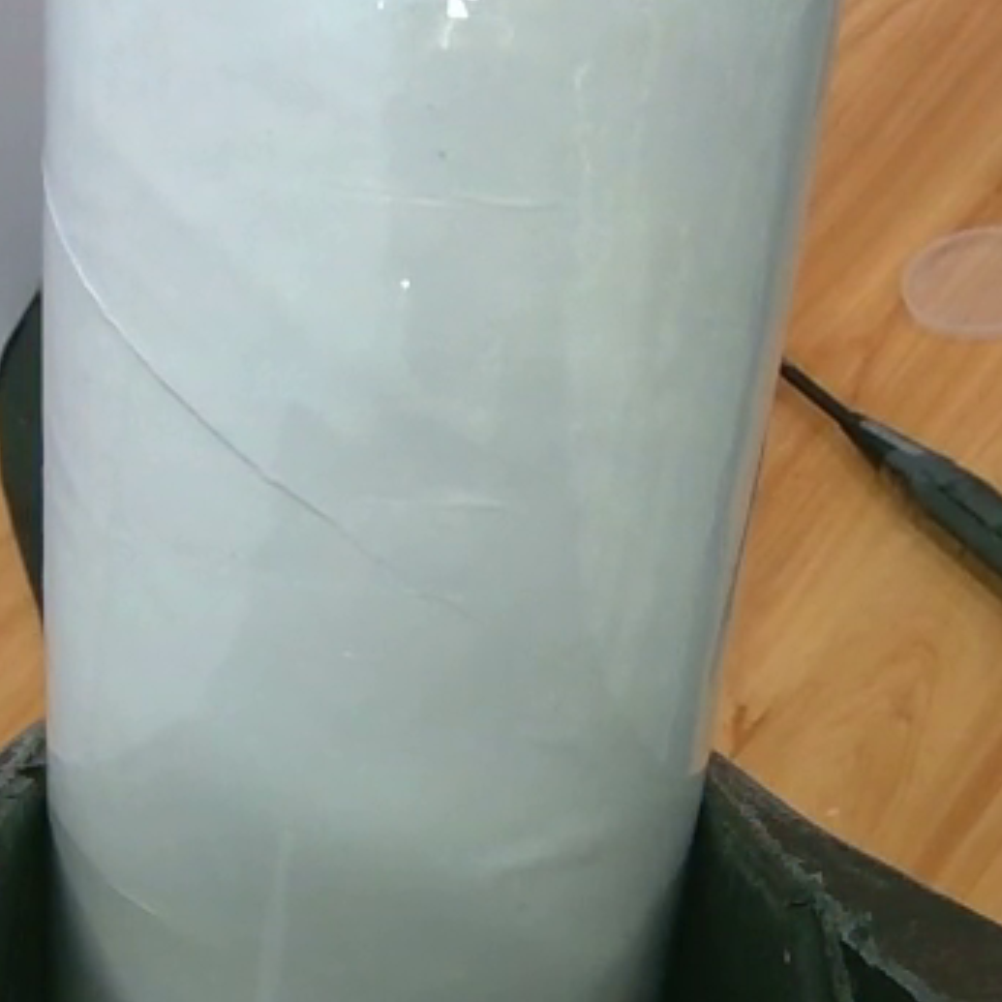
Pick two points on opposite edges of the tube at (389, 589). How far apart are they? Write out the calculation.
Physical size ≈ 5.5 cm
Opposite edges: (45, 589), (730, 589)
Size in the image = 730 - 45 = 685 px
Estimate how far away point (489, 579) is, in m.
0.09
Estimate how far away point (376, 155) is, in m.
0.08
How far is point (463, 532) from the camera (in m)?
0.09
